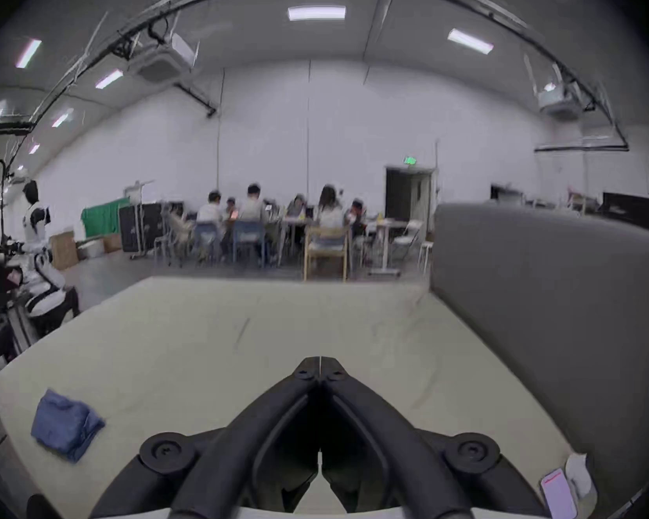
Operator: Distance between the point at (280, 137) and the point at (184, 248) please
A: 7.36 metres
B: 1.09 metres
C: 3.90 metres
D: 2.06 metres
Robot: C
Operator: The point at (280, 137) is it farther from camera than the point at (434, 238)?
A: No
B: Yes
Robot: B
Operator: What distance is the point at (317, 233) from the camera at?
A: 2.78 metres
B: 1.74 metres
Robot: A
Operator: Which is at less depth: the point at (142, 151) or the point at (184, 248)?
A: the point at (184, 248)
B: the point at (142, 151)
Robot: A
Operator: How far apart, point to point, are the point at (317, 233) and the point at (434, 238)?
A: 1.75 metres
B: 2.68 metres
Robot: A
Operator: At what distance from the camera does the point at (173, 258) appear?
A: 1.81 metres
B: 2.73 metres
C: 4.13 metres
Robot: C
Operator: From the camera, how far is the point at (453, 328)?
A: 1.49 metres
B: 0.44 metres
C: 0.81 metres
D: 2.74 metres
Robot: C
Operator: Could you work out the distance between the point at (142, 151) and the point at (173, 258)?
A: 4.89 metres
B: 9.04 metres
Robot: A
